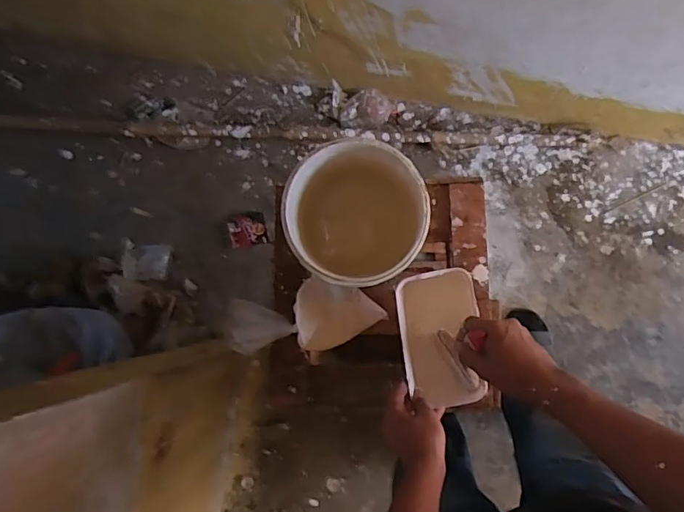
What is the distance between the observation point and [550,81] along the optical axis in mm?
1068

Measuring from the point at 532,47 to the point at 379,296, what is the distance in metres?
0.59

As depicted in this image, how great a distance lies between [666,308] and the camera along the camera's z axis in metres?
1.25

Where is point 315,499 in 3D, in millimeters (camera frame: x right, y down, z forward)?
(-63, 638, 1331)

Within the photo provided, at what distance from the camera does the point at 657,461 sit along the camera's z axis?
1.250ft

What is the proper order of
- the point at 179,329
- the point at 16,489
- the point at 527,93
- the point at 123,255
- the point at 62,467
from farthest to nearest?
the point at 123,255 → the point at 179,329 → the point at 527,93 → the point at 62,467 → the point at 16,489

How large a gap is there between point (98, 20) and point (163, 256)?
0.58 metres

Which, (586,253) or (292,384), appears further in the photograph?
(586,253)

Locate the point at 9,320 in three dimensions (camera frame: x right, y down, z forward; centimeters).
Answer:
(-72.4, 14.5, 121.8)

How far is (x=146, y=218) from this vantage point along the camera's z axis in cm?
148.0

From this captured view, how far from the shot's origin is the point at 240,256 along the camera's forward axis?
4.743 ft

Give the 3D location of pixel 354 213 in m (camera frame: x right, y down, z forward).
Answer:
(0.022, -0.064, 0.785)

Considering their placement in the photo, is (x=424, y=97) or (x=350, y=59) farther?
(x=424, y=97)

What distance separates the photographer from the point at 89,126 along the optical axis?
145.4 centimetres

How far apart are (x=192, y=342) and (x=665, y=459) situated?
3.684ft

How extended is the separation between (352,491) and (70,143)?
118.2 cm

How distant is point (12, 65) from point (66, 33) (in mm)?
268

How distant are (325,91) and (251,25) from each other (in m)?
0.28

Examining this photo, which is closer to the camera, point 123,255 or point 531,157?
point 531,157

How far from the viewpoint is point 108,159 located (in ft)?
4.83

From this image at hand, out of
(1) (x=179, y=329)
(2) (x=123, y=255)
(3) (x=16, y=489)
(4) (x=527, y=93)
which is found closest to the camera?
(3) (x=16, y=489)

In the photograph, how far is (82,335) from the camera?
4.188 feet

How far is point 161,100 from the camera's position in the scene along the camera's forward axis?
1.48m
